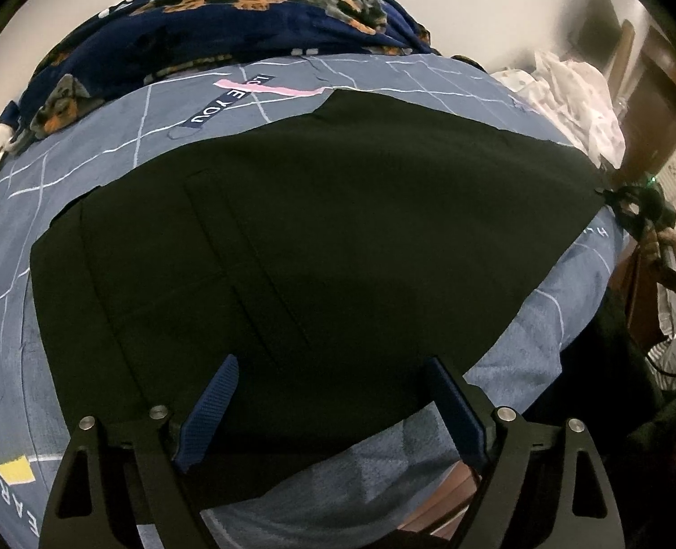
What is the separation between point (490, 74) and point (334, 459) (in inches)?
48.17

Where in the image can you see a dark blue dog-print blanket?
[223, 36]

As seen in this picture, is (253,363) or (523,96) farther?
(523,96)

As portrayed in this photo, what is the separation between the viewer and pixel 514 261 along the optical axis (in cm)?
16.4

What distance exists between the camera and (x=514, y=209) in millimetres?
192

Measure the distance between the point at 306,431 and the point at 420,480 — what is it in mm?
60

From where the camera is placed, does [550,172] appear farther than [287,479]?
Yes

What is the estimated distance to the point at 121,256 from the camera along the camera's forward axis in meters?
0.114

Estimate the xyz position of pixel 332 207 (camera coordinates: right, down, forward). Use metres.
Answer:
(-0.003, -0.038, 0.153)

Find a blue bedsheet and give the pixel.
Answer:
(106, 139)

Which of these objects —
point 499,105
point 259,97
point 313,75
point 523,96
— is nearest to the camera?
point 259,97

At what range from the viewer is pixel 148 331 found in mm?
105

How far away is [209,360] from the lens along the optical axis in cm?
10.7

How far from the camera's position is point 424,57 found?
440 millimetres

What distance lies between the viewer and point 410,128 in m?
0.218

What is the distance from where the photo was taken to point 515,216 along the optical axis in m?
0.187

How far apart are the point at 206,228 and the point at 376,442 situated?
13.4 centimetres

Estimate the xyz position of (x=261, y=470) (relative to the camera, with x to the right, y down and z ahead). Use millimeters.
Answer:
(-31, 81, 90)

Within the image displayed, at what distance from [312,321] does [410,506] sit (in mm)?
102
